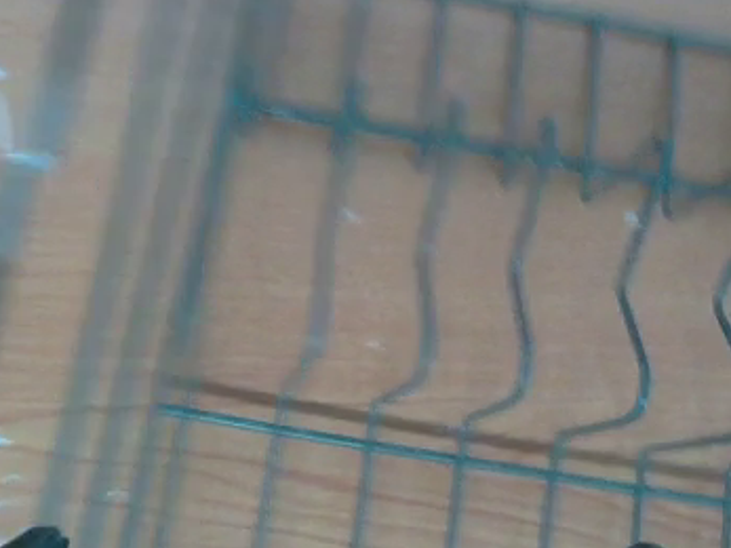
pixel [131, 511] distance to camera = 26.9cm
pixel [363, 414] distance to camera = 28.2cm
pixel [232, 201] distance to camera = 29.2cm
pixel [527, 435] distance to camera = 28.6cm
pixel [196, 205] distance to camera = 29.0cm
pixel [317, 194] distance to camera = 29.5cm
